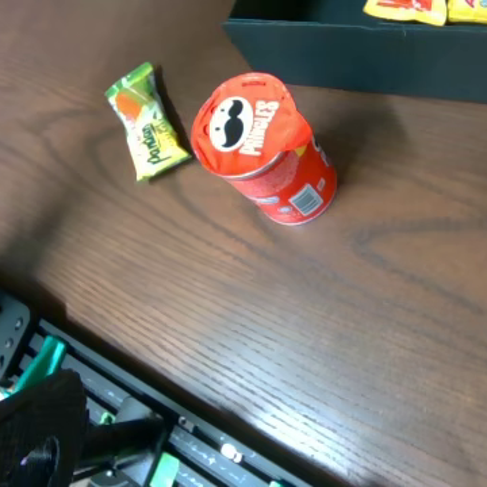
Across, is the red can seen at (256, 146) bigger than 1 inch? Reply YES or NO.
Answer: YES
